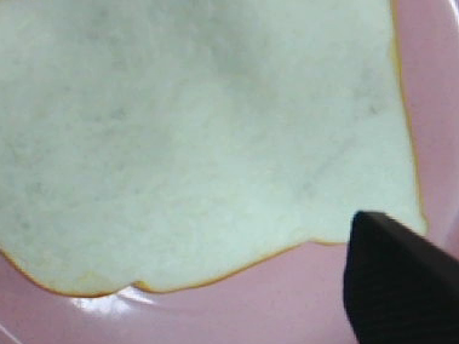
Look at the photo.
Could you work out how far sideways the hand must move to line up with the plate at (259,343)? Answer in a sentence. Centering the tool tip on the plate calls for a sideways translation of 3.8 cm to the right.
If the end effector travels 10 cm straight along where it's pointed, does it stop short of the plate? Answer yes or no. no
I want to point straight at the plate. In my camera view, up or down? Answer in a sentence. Per the wrist feed, pointing the jaws at the plate needs a move down.
